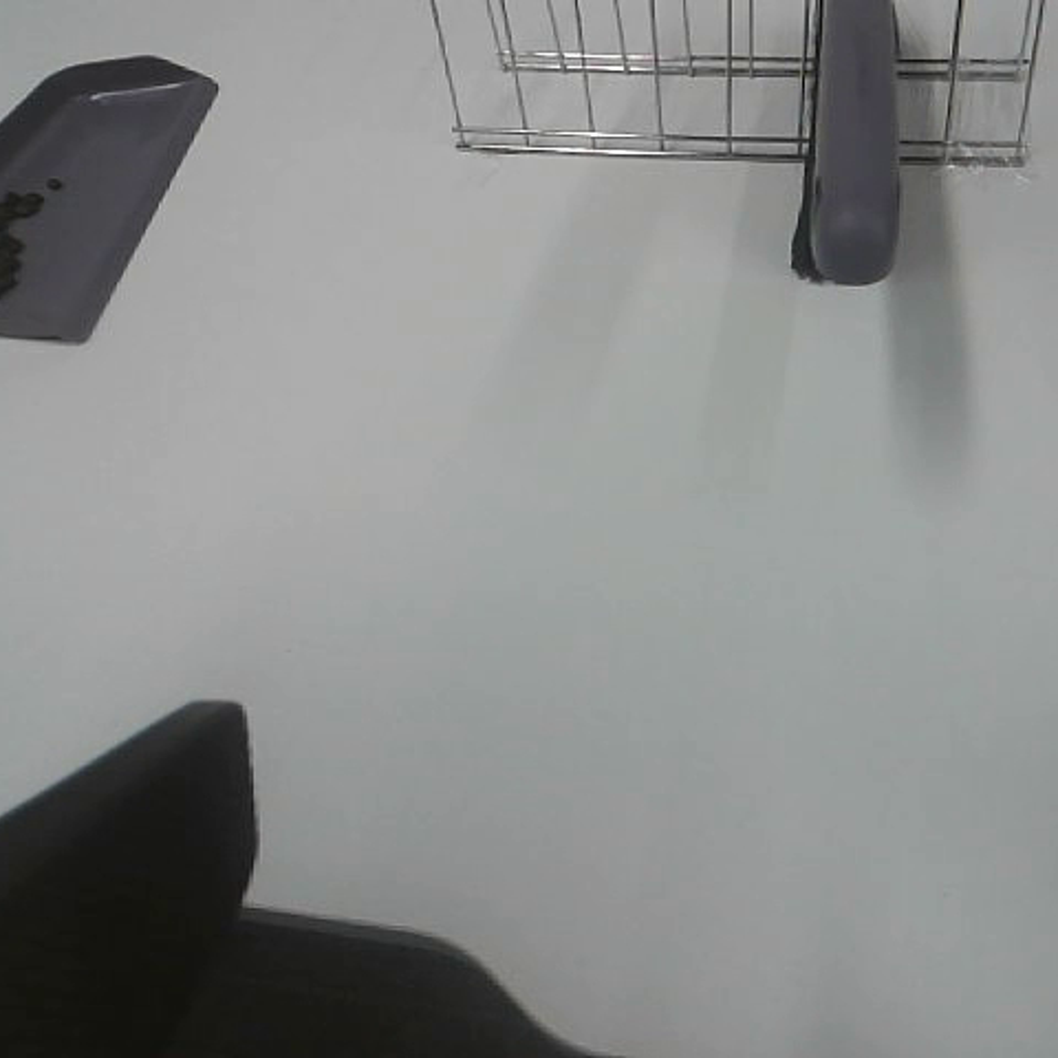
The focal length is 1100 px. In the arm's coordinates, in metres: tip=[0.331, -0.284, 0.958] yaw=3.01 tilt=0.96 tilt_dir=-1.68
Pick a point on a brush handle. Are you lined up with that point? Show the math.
Brush handle: pixel (858, 122)
Going straight down, the gripper lands: below the image
Gap right in the image ≈ 0.056 m
Gap up in the image ≈ 0.246 m
Image right, in the arm's axes = (cos(yaw), sin(yaw)) = (cos(3.01), sin(3.01)) = (-0.991, 0.131)
Image up, in the arm's axes = (-sin(yaw), cos(yaw)) = (-0.131, -0.991)
Move = gap right × image right + gap up × image up = 0.056 × (-0.991, 0.131) + 0.246 × (-0.131, -0.991) = (-0.088, -0.236) m
Target = tip + move = (0.331, -0.284) + (-0.088, -0.236) = (0.243, -0.520) m
Length of the move = √((-0.088)² + (-0.236)²) = 0.252 m
Lined up (within 0.02 m)? 0.252 ≥ 0.02, so no
